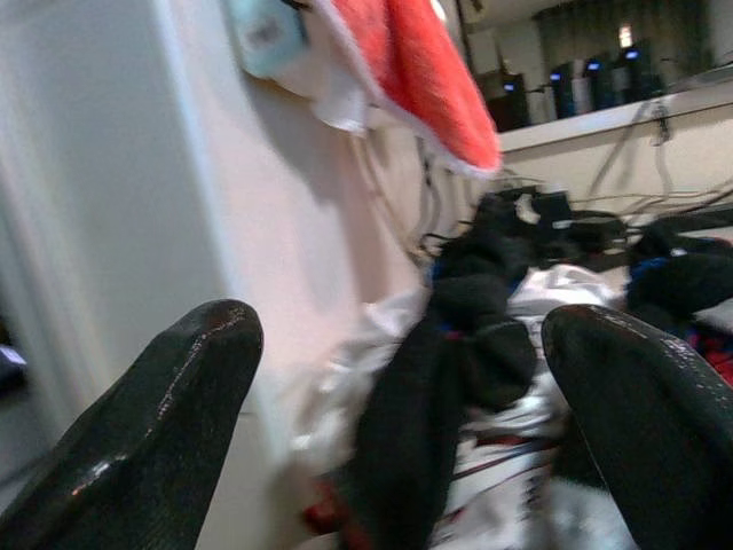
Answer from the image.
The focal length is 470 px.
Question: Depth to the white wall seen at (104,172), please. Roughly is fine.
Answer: Roughly 337 mm from the viewpoint.

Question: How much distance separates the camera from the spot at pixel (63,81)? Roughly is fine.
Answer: Estimated at 323 mm.

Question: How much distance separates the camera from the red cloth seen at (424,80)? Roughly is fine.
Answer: I'd estimate 336 mm.

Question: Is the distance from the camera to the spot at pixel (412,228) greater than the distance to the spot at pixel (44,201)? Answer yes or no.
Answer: Yes.

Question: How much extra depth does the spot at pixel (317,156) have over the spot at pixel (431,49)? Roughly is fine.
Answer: 113 mm, approximately.

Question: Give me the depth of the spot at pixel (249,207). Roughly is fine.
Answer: 342 mm, roughly.

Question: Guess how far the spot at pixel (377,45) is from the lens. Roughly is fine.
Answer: 325 mm or so.

